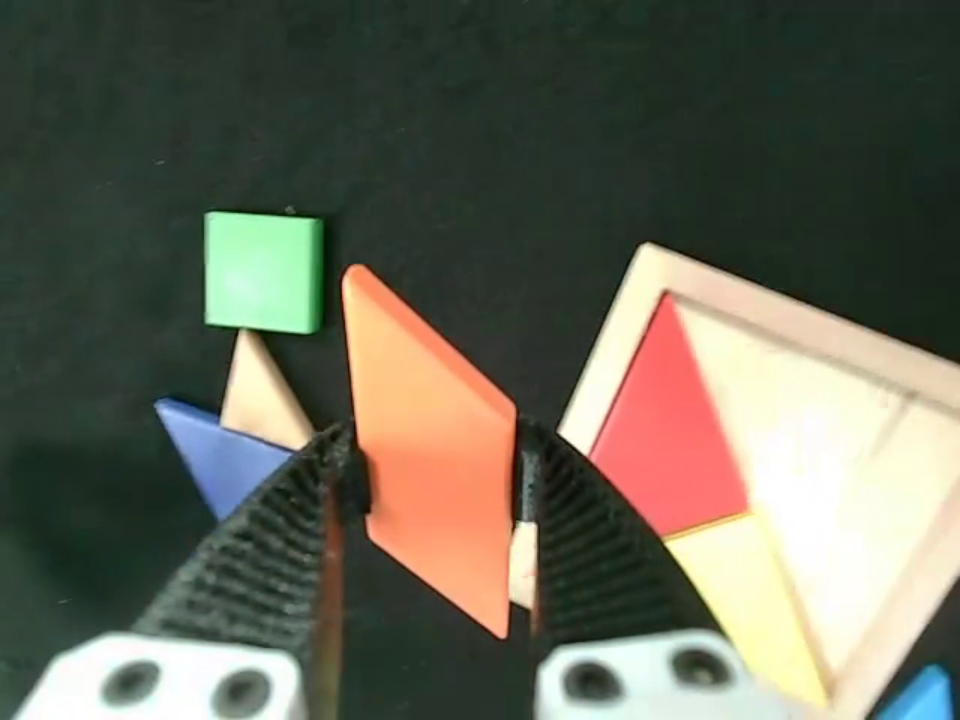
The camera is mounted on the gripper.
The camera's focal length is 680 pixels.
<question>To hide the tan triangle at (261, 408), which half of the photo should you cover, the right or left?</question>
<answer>left</answer>
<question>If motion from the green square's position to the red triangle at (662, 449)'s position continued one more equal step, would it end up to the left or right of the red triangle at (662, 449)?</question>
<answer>right</answer>
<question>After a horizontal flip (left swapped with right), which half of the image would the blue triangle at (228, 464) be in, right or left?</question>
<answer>right</answer>
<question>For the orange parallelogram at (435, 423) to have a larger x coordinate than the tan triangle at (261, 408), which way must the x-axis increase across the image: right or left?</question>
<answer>right</answer>
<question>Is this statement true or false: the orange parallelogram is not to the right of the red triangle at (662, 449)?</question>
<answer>true</answer>
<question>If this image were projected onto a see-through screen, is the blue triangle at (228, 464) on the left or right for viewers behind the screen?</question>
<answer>right</answer>
